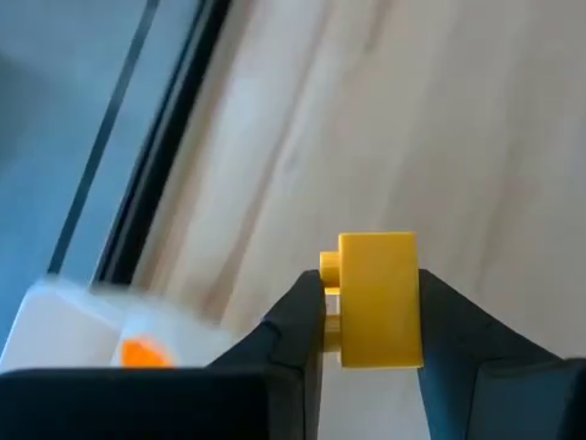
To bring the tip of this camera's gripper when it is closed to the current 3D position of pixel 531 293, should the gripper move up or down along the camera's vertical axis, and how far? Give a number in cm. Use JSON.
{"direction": "down", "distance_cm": 2.0}

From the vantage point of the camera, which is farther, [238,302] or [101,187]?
[101,187]

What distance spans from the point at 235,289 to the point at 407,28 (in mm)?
217

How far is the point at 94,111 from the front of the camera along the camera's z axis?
1786 mm

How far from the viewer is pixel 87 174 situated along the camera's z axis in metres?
1.731

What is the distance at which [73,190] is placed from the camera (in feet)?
5.812

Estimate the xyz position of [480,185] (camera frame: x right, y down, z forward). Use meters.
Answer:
(0.111, -0.021, 0.224)

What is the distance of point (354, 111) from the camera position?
0.270m

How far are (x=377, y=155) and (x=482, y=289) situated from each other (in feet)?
0.346

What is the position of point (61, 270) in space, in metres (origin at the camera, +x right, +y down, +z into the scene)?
(-0.926, 0.205, 1.681)

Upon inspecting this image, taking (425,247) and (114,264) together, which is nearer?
(425,247)

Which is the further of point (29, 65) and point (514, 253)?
point (29, 65)

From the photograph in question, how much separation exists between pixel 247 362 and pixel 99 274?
0.309 meters

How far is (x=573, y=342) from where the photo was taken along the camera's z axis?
0.189 metres

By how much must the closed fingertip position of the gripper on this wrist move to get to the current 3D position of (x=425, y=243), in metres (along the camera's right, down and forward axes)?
(0.059, -0.006, 0.125)

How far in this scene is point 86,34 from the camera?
1902mm

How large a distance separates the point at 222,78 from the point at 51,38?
7.075 feet

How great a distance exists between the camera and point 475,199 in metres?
0.224

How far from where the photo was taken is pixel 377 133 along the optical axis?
10.22 inches

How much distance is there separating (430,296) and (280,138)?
0.740 feet

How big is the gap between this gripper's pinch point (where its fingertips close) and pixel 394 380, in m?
0.146

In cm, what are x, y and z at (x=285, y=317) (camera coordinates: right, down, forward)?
(-0.1, 1.9, 7.7)

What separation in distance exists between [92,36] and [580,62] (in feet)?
6.946

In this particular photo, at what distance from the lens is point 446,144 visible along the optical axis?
0.237 meters

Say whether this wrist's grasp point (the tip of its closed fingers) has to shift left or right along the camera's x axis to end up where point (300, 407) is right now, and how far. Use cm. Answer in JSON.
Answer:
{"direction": "left", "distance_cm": 2.0}

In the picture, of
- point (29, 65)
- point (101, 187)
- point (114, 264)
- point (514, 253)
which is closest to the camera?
point (514, 253)

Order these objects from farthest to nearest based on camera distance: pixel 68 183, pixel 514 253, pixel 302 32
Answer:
pixel 68 183
pixel 302 32
pixel 514 253
